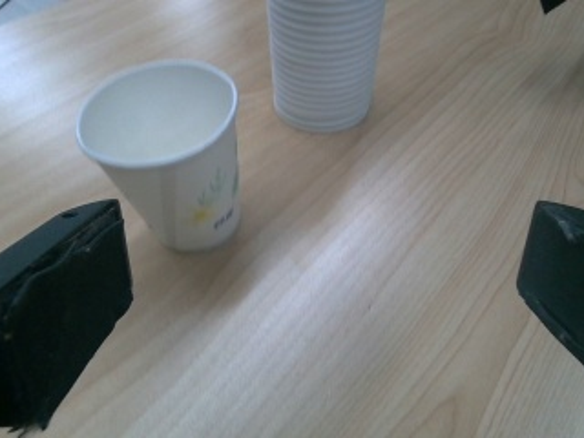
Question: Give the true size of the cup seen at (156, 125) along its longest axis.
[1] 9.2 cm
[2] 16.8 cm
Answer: 1

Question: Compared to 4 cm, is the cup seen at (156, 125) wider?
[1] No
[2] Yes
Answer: 2

